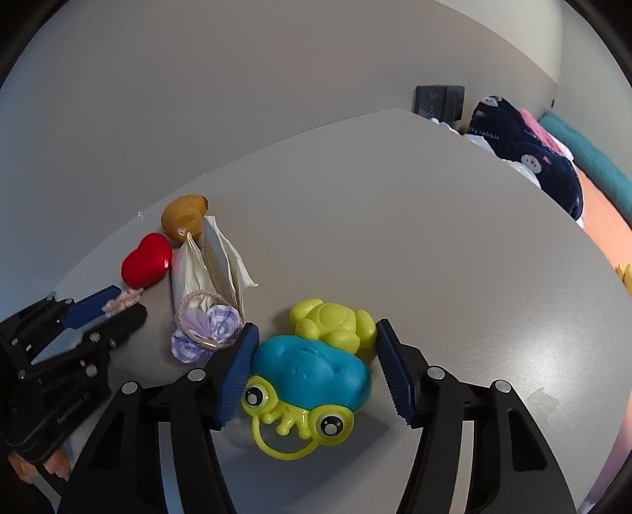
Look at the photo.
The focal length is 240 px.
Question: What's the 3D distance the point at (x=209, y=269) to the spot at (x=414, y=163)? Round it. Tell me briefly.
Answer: Around 21 cm, point to point.

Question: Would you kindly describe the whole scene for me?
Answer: A grey surface holds a blue and yellow-green toy between the jaws of a black gripper, along with a shiny red heart-shaped object, a brown rounded object and a white papery item with a purple and white part. Another black gripper is visible at the left edge. In the background at the upper right are a dark patterned fabric, a teal rolled or cushion-like item and an orange surface.

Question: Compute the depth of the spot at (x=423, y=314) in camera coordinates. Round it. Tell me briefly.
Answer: Roughly 13 cm from the viewpoint.

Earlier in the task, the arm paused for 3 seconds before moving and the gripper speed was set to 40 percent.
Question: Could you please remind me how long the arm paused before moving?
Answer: The arm paused for 3 seconds before moving.

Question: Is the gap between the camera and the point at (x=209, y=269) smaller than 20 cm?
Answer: yes

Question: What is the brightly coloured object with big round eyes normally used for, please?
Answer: Playing with, as a toy.

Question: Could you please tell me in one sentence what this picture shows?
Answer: A black gripper is positioned around a blue and yellow-green toy with big eyes on a grey surface, with a few other small items nearby.

